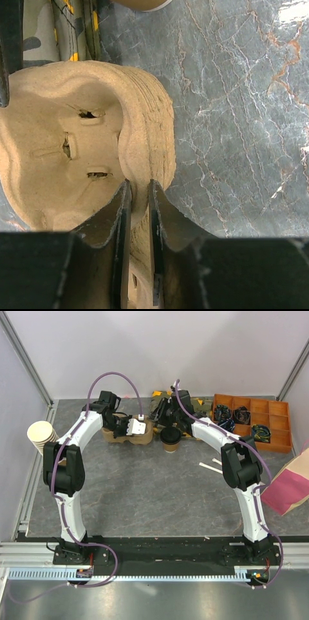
Lateral offset, tool tip to the brown moulded-pulp carrier at <49, 115>? A rough figure will do. Answer: For the brown moulded-pulp carrier at <49, 115>: 0.06 m to the left.
What distance along the pointing axis separates the jaws from the brown moulded-pulp carrier at <49, 115>? A rough figure will do. Answer: Approx. 0.05 m.
